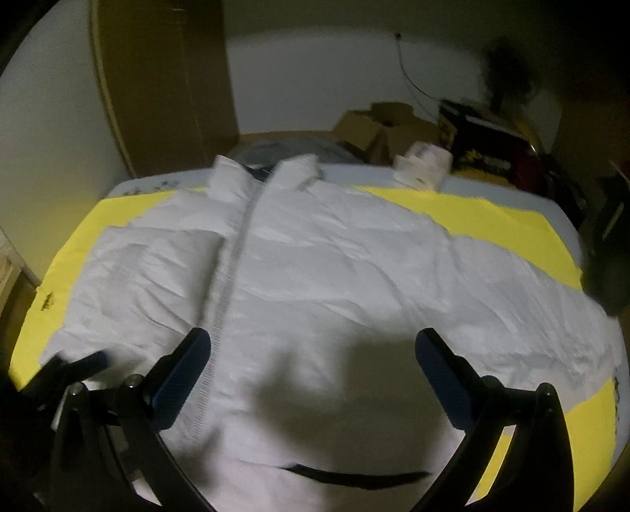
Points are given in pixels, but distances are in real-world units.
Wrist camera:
The point at x=107, y=294 lies at a distance from the point at x=212, y=183 of about 28 centimetres.
The depth of the point at x=444, y=258 is 30 centimetres.
In camera coordinates, the point at x=407, y=325 has a depth of 24 centimetres.
Along the camera's viewing axis, the point at x=212, y=183 is 42 centimetres out.
